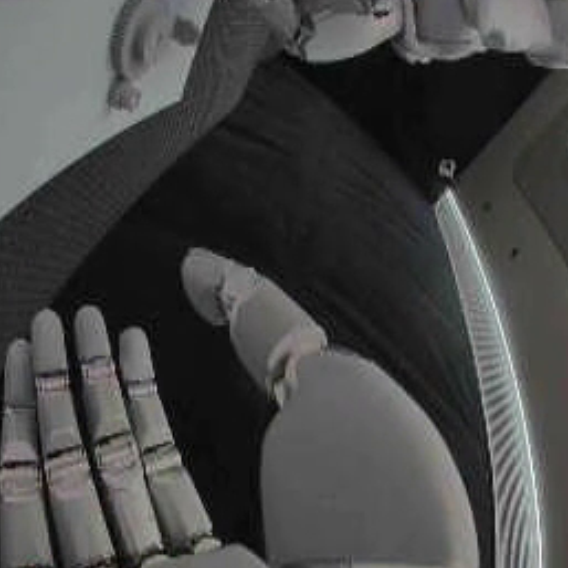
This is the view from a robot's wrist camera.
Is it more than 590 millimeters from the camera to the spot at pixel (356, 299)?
yes

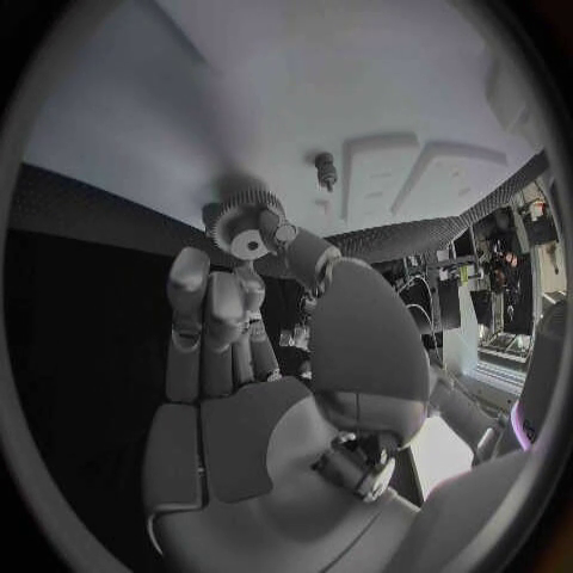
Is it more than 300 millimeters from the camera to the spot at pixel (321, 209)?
no

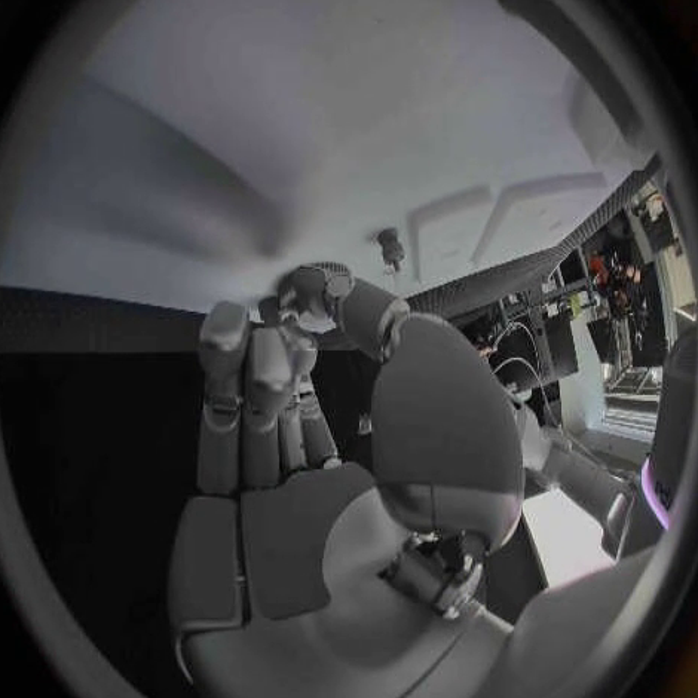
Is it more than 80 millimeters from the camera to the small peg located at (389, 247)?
yes

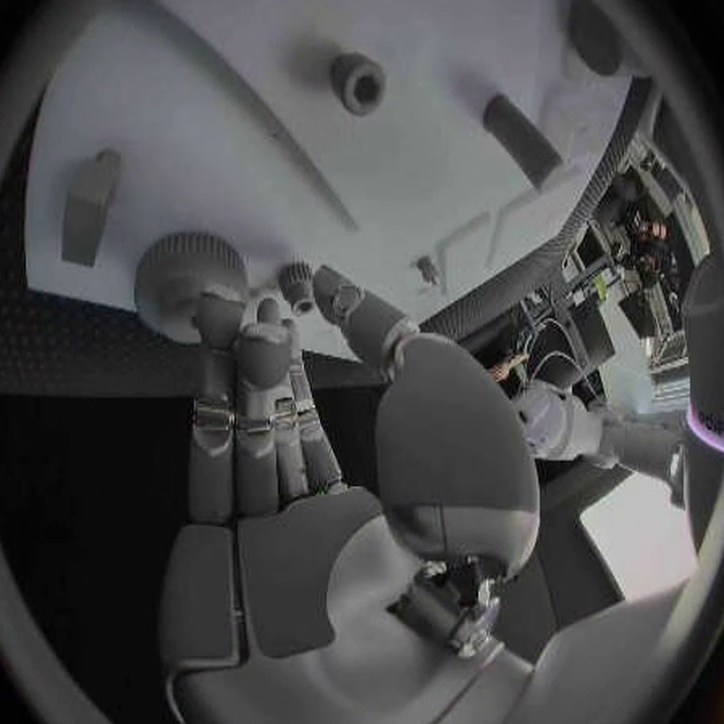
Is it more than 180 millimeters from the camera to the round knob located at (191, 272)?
no

